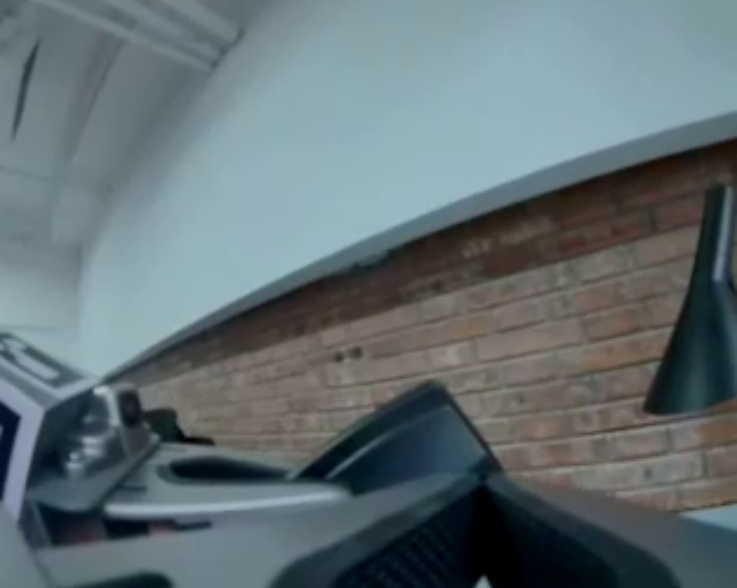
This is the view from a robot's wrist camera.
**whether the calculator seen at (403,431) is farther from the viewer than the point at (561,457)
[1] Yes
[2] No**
2

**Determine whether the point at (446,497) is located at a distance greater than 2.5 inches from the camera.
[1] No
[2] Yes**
2

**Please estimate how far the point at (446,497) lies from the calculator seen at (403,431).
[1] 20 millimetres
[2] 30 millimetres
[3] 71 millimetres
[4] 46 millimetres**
3

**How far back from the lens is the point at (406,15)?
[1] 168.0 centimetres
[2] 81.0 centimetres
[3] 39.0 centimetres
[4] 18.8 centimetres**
2

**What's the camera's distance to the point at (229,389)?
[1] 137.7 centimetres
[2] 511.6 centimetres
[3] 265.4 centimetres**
1

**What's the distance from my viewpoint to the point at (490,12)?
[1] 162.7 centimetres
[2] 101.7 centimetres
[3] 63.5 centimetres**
3

